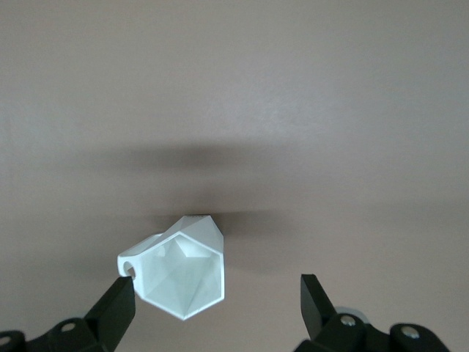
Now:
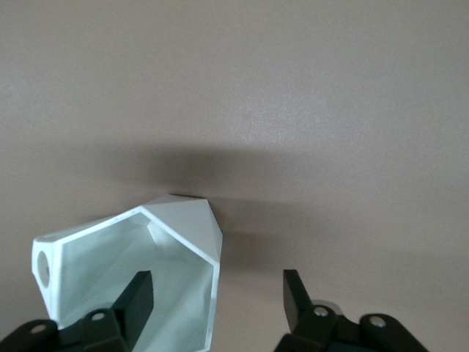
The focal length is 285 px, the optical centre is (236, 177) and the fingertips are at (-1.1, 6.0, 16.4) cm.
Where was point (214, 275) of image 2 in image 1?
[221, 260]
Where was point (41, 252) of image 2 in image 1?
[126, 262]
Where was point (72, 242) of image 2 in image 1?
[145, 255]
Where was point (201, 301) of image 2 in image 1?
[214, 277]
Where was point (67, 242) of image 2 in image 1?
[142, 255]
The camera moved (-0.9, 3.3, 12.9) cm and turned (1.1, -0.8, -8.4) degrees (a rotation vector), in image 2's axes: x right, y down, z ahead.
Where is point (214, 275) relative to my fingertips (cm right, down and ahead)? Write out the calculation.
Same point in image 1: (221, 260)
Lens distortion: small
With the camera's turn undone = (221, 260) rotated by (-1.1, 0.8, 8.4) degrees = (212, 263)
Shift in y = 263 - 275 = -12 px
Pixels from centre = 263 - 177 = 86 px
Depth = (focal length × move down - pixels from centre × move ahead) / shift = (285 × 3.3 - 86 × 12.9) / (-12) = (940.5 - 1109.4) / (-12) = -168.9 / (-12) = 14.1 cm
Right of the camera = (x - centre x) × depth / focal length = (214 - 236) × 14.1 / 285 = -1.1 cm
Down from the camera = (y - centre y) × depth / focal length = (275 - 177) × 14.1 / 285 = 4.8 cm
Offset = (right, down, depth) - fingertips = (-1.1, 4.8, 14.1) - (-1.1, 6.0, 16.4) = (0.0, -1.2, -2.3) cm
Would closing now pinch that exact spot? maybe
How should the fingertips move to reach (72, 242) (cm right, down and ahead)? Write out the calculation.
Same point in image 1: (145, 255)
Lens distortion: small
With the camera's turn undone = (145, 255) rotated by (-1.1, 0.8, 8.4) degrees = (138, 247)
Shift in x = 138 - 72 = 66 px
Pixels from centre = 138 - 236 = -98 px
Depth = (focal length × move right - pixels from centre × move ahead) / shift = (285 × (-0.9) - (-98) × 12.9) / 66 = (-256.5 - (-1264.2)) / 66 = 1007.7 / 66 = 15.3 cm
Right of the camera ≈ -9.0 cm
Down from the camera ≈ 3.5 cm
Offset = (right, down, depth) - fingertips = (-9.0, 3.5, 15.3) - (-1.1, 6.0, 16.4) = (-7.9, -2.5, -1.1) cm
Would closing now pinch that exact spot? no
